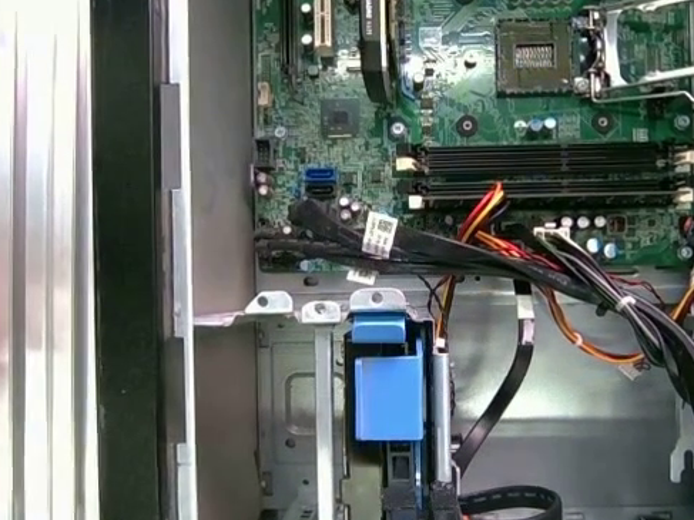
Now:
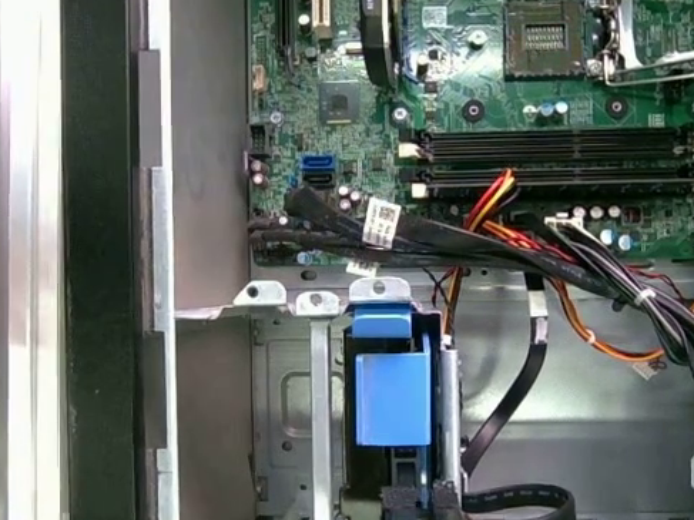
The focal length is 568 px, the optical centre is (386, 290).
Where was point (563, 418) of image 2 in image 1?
[552, 416]
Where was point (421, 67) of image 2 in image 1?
[417, 85]
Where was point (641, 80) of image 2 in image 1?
[626, 97]
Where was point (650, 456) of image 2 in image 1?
[635, 453]
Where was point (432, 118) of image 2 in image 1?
[428, 133]
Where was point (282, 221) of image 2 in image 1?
[286, 230]
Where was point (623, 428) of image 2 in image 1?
[608, 426]
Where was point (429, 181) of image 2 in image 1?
[425, 193]
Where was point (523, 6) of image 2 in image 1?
[514, 27]
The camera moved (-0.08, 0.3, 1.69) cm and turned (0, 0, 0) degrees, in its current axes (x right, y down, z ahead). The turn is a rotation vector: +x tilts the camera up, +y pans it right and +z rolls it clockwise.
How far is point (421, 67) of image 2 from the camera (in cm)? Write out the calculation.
In image 1: (417, 85)
Lens distortion: small
Corrected for the turn = (417, 85) rotated by (0, 0, 0) degrees = (417, 85)
Disparity in y = 85 − 67 = 18 px
Pixels from centre = 85 − 290 = -205 px
Depth = (focal length × move down − pixels from centre × move ahead) ÷ disparity = (568 × 0.3 − (-205) × 1.69) ÷ 18 = (170.4 − (-346.45)) ÷ 18 = 516.85 ÷ 18 = 28.7 cm
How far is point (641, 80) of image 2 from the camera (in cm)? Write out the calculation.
In image 1: (626, 97)
Lens distortion: small
Corrected for the turn = (626, 97) rotated by (0, 0, 0) degrees = (626, 97)
Disparity in y = 97 − 80 = 17 px
Pixels from centre = 97 − 290 = -193 px
Depth = (focal length × move down − pixels from centre × move ahead) ÷ disparity = (568 × 0.3 − (-193) × 1.69) ÷ 17 = (170.4 − (-326.17)) ÷ 17 = 496.57 ÷ 17 = 29.2 cm
